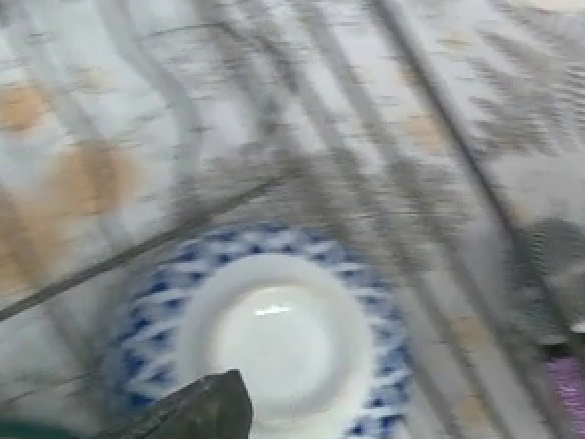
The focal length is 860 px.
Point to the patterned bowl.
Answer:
(257, 363)

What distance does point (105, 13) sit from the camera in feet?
1.29

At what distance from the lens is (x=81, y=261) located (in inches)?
14.35

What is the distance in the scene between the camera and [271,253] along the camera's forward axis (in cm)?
30.7

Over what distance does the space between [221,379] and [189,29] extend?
0.28 metres

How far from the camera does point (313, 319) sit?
0.963 feet

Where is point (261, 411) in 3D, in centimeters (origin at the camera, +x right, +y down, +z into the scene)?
(-0.9, 6.2, 28.2)

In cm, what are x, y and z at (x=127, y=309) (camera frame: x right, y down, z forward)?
(-5.4, 3.1, 31.3)

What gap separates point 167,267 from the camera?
0.31m

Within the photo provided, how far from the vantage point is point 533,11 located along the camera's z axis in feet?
1.43

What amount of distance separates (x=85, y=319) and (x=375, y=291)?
116mm

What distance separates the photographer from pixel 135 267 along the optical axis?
36.7 centimetres

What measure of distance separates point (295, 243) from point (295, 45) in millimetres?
127

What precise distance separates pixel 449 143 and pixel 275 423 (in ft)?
0.59

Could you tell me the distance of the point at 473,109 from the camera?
0.41 m
